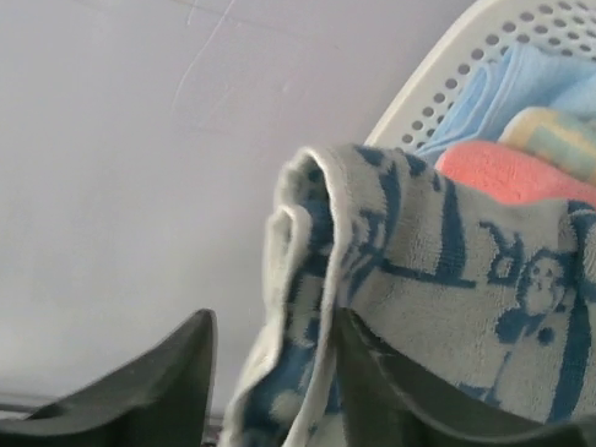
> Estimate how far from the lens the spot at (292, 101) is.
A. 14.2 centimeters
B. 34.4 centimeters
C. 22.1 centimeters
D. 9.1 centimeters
B
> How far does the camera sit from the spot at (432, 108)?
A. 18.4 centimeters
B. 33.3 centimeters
B
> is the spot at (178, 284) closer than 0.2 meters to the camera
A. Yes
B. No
B
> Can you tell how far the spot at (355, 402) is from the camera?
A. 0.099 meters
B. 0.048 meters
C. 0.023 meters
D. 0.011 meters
A
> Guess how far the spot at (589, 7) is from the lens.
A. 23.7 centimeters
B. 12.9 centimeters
A
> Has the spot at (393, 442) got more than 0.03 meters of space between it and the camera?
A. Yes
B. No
A
